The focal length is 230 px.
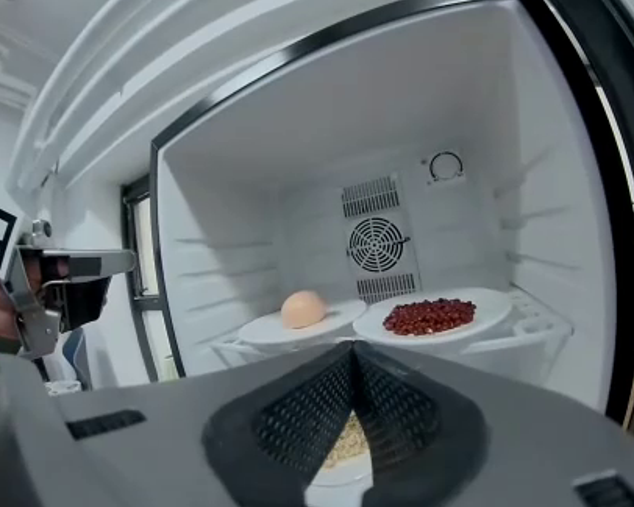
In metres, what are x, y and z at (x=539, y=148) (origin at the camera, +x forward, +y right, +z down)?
(0.110, 0.154, -0.071)

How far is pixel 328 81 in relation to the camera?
0.17 meters

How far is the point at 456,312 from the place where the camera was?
0.18 meters

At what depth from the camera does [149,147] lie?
1.21 metres

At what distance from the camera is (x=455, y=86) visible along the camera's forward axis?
0.17 m

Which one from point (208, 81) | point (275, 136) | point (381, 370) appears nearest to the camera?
point (381, 370)

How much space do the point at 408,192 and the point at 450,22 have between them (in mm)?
229

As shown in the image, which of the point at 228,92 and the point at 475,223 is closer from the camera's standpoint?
the point at 228,92

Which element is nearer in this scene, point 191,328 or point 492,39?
point 492,39

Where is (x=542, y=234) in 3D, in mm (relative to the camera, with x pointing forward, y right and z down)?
(136, 177, -10)

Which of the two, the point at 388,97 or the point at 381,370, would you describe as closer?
the point at 381,370

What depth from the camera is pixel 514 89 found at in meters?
0.11

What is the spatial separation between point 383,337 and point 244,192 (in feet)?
0.95

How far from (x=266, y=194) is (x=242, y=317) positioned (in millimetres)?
205

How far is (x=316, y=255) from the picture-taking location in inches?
15.42

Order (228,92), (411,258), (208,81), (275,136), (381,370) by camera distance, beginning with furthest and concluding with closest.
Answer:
(208,81), (411,258), (275,136), (228,92), (381,370)

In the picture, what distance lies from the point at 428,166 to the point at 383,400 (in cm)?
30.9

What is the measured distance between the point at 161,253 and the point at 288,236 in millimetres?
208

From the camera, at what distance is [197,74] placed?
36.99 inches

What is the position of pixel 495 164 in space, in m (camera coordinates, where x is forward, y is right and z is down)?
(0.203, 0.196, -0.096)

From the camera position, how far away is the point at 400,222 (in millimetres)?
321

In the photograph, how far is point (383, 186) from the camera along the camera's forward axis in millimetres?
330

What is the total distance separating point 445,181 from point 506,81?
173 mm
